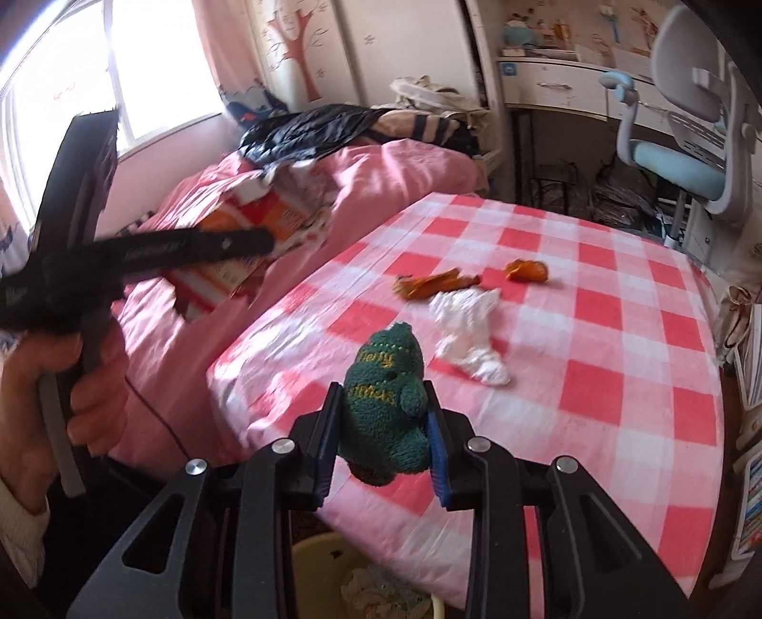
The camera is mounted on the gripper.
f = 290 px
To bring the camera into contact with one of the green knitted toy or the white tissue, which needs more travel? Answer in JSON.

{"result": "the white tissue"}

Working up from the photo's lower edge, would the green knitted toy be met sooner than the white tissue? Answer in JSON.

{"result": "yes"}

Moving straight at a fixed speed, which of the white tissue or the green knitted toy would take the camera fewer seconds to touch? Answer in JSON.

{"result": "the green knitted toy"}

